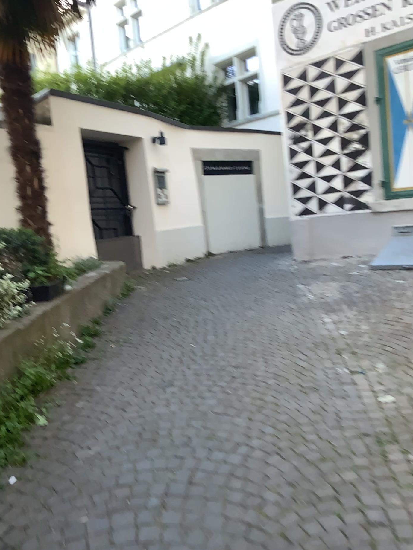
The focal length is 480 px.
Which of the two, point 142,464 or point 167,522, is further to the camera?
point 142,464

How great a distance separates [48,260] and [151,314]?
127cm

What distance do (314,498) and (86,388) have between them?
5.41 ft

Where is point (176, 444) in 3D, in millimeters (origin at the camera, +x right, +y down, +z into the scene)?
(-145, 806, 2296)

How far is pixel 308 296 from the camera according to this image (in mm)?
4997

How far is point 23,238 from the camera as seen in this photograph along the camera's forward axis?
3.93 metres

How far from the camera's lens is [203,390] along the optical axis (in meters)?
2.88

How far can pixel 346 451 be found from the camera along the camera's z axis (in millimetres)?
2167

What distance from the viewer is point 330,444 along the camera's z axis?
2.23m

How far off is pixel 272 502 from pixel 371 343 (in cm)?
192

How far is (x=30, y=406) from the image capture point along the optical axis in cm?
264

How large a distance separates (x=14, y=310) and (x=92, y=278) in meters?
1.67

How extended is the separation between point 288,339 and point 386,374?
94 centimetres

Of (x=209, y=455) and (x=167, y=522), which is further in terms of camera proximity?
(x=209, y=455)

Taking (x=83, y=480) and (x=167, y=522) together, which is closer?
(x=167, y=522)

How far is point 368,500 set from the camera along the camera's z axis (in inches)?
72.3

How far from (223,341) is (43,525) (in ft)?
7.04

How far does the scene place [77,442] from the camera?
2385mm

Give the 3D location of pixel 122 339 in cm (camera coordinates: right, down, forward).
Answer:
(-71, 54, 403)

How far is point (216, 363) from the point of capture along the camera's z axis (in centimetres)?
330

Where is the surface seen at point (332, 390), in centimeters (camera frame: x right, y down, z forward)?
(73, 67, 278)
